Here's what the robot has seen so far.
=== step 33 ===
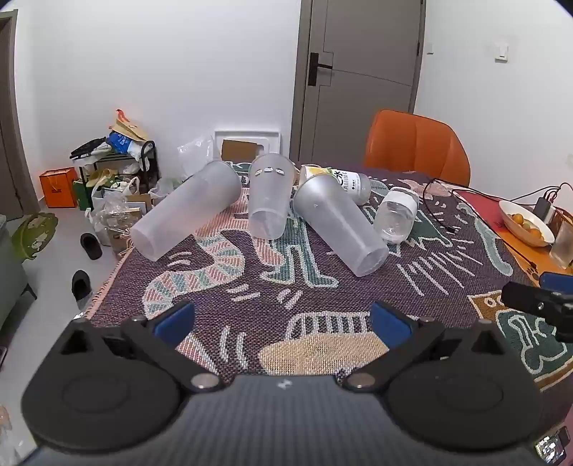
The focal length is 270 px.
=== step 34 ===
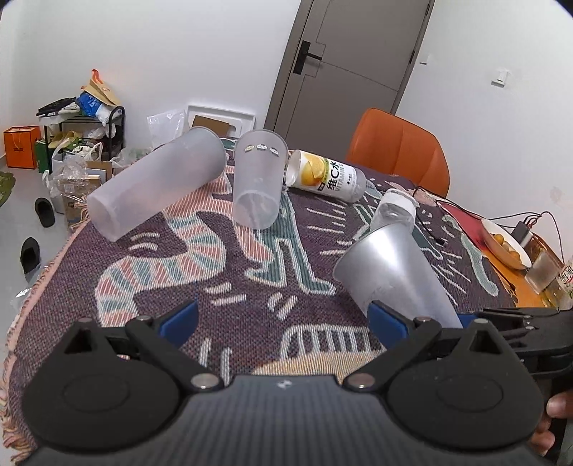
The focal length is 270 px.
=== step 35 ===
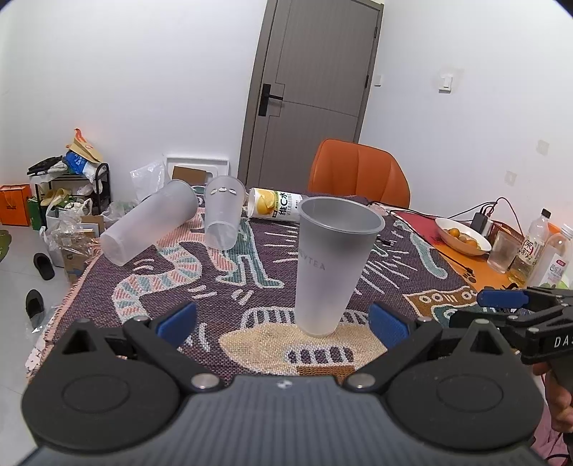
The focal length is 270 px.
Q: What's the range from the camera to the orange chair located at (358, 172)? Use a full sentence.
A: In camera coordinates, the orange chair located at (358, 172) has a depth of 104.1 cm.
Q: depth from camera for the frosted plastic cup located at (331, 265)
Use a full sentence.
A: The frosted plastic cup located at (331, 265) is at a depth of 23.3 cm.
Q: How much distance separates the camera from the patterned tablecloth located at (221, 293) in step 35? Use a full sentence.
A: The camera sees the patterned tablecloth located at (221, 293) in step 35 at a depth of 32.9 cm.
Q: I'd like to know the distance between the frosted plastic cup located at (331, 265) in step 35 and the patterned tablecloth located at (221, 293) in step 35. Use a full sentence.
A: Going straight from the frosted plastic cup located at (331, 265) in step 35 to the patterned tablecloth located at (221, 293) in step 35 covers 16.1 cm.
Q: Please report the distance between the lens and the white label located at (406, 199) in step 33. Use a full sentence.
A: By my estimate, the white label located at (406, 199) in step 33 is 38.0 cm from the camera.
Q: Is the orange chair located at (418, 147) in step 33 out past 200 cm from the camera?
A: No
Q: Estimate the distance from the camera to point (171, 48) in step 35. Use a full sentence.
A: The distance from the camera to point (171, 48) in step 35 comes out to 130.0 cm.
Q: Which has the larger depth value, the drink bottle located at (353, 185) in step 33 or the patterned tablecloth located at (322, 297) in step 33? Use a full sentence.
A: Seen from the camera, of the drink bottle located at (353, 185) in step 33 and the patterned tablecloth located at (322, 297) in step 33 the further one is the drink bottle.
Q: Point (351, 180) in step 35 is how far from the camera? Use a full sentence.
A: Point (351, 180) in step 35 appears at a camera distance of 103.3 cm.
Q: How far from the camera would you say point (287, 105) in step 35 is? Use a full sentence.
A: Seen from the camera, point (287, 105) in step 35 lies at a depth of 166.6 cm.
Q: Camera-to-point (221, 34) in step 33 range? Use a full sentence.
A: The distance from the camera to point (221, 34) in step 33 comes out to 128.5 cm.
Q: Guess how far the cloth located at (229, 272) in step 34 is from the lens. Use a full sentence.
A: Seen from the camera, the cloth located at (229, 272) in step 34 lies at a depth of 25.1 cm.
